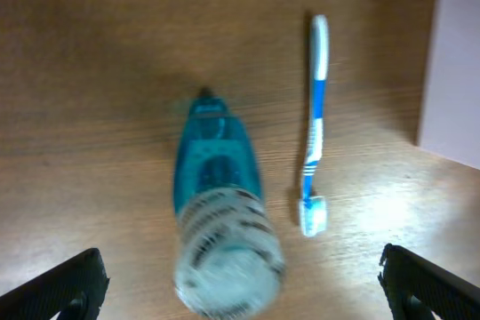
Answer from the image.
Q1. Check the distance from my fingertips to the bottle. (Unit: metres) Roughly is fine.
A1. 0.02 metres

